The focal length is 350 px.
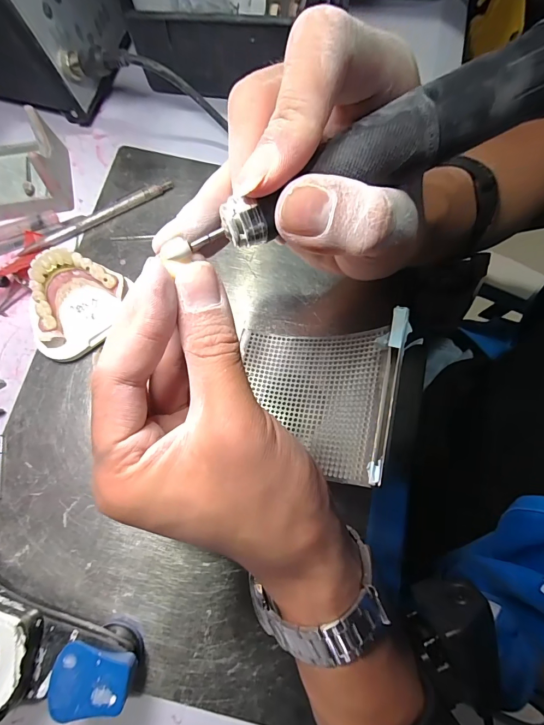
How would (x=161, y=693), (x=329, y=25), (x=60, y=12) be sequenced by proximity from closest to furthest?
(x=329, y=25) → (x=161, y=693) → (x=60, y=12)

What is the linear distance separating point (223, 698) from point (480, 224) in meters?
0.345

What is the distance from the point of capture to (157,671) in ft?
0.624

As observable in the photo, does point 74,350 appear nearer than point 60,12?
Yes

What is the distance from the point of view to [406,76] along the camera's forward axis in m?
0.134

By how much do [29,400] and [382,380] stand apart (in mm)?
245

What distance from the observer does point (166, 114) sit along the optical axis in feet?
1.112

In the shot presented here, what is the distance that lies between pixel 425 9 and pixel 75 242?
16.71 inches

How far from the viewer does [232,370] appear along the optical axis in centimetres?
12.1

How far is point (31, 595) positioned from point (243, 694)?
0.489 ft

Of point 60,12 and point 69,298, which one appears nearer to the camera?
point 69,298

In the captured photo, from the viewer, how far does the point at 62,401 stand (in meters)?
0.241

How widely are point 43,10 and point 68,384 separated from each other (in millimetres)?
276

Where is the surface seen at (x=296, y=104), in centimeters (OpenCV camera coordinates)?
(0.6, -7.4, 11.2)

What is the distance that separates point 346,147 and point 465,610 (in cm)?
21.4

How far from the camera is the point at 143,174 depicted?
0.316 meters

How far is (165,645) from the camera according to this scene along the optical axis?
195 millimetres

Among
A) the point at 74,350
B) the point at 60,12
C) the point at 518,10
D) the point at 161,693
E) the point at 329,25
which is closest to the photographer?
the point at 329,25

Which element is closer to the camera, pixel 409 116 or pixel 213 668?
pixel 409 116

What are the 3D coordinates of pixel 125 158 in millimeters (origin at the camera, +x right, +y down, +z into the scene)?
(-133, -178, 321)

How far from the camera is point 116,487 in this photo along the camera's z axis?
0.110 metres

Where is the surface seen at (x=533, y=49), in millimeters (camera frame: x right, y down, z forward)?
(81, -97, 130)

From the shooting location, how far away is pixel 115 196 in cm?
30.6
